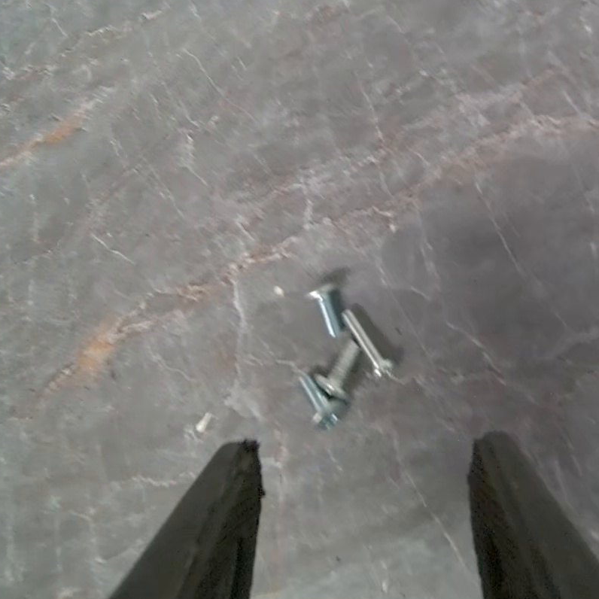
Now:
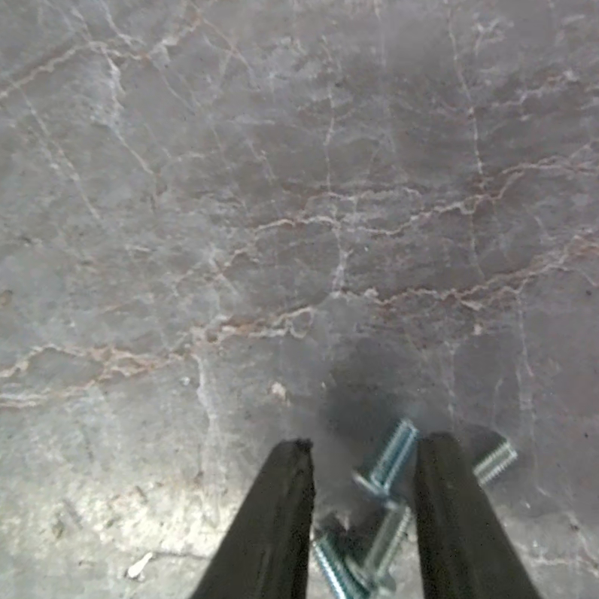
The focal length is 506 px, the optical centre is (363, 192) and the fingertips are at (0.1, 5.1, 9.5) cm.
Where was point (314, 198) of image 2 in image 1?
[290, 176]
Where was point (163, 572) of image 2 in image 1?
[216, 425]
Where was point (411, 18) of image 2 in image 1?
[334, 71]
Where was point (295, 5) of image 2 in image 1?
[274, 84]
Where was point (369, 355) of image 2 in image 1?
[329, 258]
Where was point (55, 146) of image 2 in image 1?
[162, 184]
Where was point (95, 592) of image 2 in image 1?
[177, 446]
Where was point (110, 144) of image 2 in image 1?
[188, 176]
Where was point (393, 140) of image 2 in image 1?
[330, 133]
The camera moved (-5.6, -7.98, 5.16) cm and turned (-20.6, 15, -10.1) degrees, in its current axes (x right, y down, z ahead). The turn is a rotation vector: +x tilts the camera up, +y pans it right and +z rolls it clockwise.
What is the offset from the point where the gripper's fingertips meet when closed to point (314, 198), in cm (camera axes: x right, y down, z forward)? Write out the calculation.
In image 1: (290, 176)
Lens distortion: small
Without the rotation = (290, 176) rotated by (20.6, -15, 10.1) degrees = (154, -55)
Disparity in y = -55 - 198 = -253 px
Pixels from centre = -55 - 192 = -247 px
Depth = (focal length × move down - pixels from centre × move ahead) / disparity = (506 × (-7.98) - (-247) × 5.16) / (-253) = (-4037.88 - (-1274.52)) / (-253) = -2763.36 / (-253) = 10.9 cm
Right of the camera = (x - centre x) × depth / focal length = (314 - 363) × 10.9 / 506 = -1.1 cm
Down from the camera = (y - centre y) × depth / focal length = (198 - 192) × 10.9 / 506 = 0.1 cm
Offset = (right, down, depth) - fingertips = (-1.1, 0.1, 10.9) - (0.1, 5.1, 9.5) = (-1.2, -5.0, 1.4) cm
If I closed now, would that point be between the fingertips? no
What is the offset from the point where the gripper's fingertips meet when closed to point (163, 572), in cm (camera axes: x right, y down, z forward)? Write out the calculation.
In image 1: (216, 425)
Lens distortion: small
Without the rotation = (216, 425) rotated by (20.6, -15, 10.1) degrees = (52, 202)
Disparity in y = 202 - 572 = -370 px
Pixels from centre = 202 - 192 = 10 px
Depth = (focal length × move down - pixels from centre × move ahead) / disparity = (506 × (-7.98) - 10 × 5.16) / (-370) = (-4037.88 - 51.6) / (-370) = -4089.48 / (-370) = 11.1 cm
Right of the camera ≈ -4.4 cm
Down from the camera ≈ 7.8 cm
Offset = (right, down, depth) - fingertips = (-4.4, 7.8, 11.1) - (0.1, 5.1, 9.5) = (-4.5, 2.7, 1.6) cm
If I closed now, would that point be between the fingertips? no
